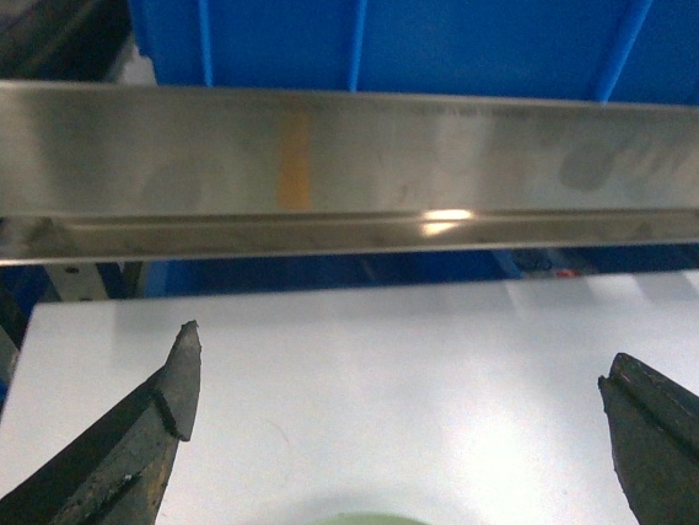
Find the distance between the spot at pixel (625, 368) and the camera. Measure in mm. 95
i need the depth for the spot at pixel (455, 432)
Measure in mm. 316
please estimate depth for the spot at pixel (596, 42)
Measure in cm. 23.9
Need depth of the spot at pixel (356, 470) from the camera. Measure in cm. 29.3
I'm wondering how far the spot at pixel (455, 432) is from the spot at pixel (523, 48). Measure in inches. 9.0
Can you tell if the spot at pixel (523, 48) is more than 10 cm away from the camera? yep
